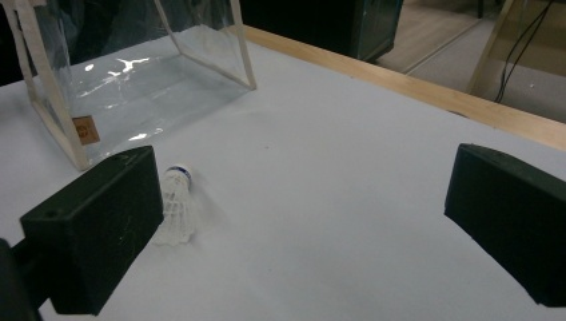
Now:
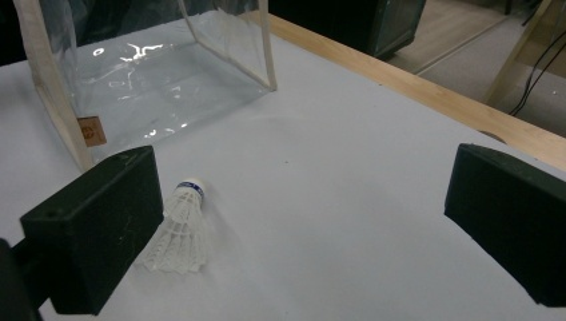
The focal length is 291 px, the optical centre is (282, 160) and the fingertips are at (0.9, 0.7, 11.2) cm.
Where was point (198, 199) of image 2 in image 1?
[185, 181]
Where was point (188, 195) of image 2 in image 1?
[176, 177]
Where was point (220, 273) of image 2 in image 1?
[208, 242]
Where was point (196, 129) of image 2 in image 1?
[184, 126]
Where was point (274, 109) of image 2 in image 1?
[255, 105]
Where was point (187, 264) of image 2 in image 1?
[178, 237]
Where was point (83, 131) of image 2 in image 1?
[78, 130]
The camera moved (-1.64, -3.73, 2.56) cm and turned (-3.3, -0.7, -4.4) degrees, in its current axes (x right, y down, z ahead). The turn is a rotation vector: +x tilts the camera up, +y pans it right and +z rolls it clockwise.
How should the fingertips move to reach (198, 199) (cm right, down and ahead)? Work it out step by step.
In image 1: (185, 181)
Lens distortion: small
Without the rotation = (185, 181) rotated by (3.3, 0.7, 4.4) degrees = (188, 157)
Shift in y = 157 - 199 = -42 px
Pixels from centre = 157 - 160 = -3 px
Depth = (focal length × move down - pixels from centre × move ahead) / shift = (291 × (-3.73) - (-3) × 2.56) / (-42) = (-1085.43 - (-7.68)) / (-42) = -1077.75 / (-42) = 25.7 cm
Right of the camera = (x - centre x) × depth / focal length = (198 - 282) × 25.7 / 291 = -7.4 cm
Down from the camera = (y - centre y) × depth / focal length = (199 - 160) × 25.7 / 291 = 3.4 cm
Offset = (right, down, depth) - fingertips = (-7.4, 3.4, 25.7) - (0.9, 0.7, 11.2) = (-8.3, 2.7, 14.5) cm
Between the fingers? no
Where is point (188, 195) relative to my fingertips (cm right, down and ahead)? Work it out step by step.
In image 1: (176, 177)
Lens distortion: small
Without the rotation = (176, 177) rotated by (3.3, 0.7, 4.4) degrees = (180, 152)
Shift in y = 152 - 195 = -43 px
Pixels from centre = 152 - 160 = -8 px
Depth = (focal length × move down - pixels from centre × move ahead) / shift = (291 × (-3.73) - (-8) × 2.56) / (-43) = (-1085.43 - (-20.48)) / (-43) = -1064.95 / (-43) = 24.8 cm
Right of the camera = (x - centre x) × depth / focal length = (188 - 282) × 24.8 / 291 = -8.0 cm
Down from the camera = (y - centre y) × depth / focal length = (195 - 160) × 24.8 / 291 = 3.0 cm
Offset = (right, down, depth) - fingertips = (-8.0, 3.0, 24.8) - (0.9, 0.7, 11.2) = (-8.9, 2.3, 13.6) cm
Between the fingers? no
